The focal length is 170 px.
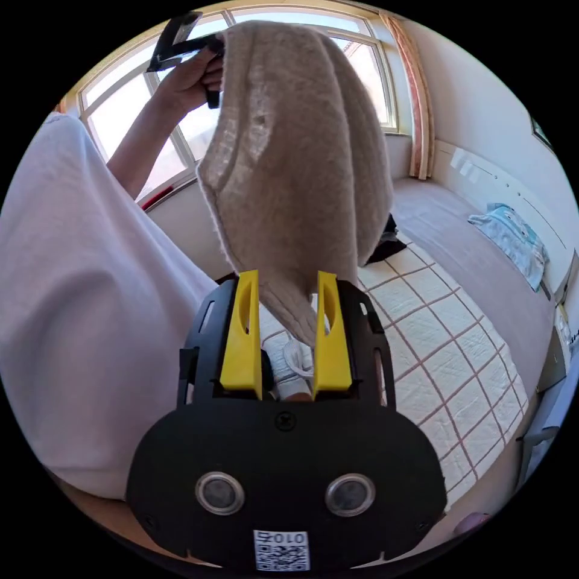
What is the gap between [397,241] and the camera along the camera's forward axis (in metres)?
0.716

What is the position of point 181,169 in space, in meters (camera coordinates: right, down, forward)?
(-0.836, -0.961, 0.920)

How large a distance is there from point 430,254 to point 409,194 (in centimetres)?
77.0

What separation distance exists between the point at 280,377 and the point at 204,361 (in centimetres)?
52.9

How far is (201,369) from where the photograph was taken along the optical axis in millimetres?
64

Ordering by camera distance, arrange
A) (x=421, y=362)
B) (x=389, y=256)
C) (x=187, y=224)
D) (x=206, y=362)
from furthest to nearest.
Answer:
(x=187, y=224), (x=389, y=256), (x=421, y=362), (x=206, y=362)

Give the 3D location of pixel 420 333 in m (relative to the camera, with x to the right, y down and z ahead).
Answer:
(0.455, 0.134, 0.484)

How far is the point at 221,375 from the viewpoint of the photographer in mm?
63

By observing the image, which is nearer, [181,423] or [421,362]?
[181,423]

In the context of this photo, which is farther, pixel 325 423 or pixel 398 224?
pixel 398 224

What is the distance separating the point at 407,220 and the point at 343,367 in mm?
1159

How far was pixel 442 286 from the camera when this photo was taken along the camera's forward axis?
1.829 ft

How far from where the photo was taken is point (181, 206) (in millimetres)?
996

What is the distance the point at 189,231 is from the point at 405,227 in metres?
1.506

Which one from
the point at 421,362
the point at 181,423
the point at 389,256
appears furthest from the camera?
the point at 389,256

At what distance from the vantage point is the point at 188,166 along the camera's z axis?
894 millimetres

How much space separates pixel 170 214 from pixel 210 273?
64.6 cm

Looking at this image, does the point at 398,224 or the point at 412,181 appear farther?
the point at 412,181

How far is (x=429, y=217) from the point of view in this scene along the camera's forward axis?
82.9 cm

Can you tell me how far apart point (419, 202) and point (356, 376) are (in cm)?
148.3

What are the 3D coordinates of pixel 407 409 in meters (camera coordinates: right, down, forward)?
(0.348, 0.337, 0.364)

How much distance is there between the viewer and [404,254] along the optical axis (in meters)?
0.698

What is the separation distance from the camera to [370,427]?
0.041 meters
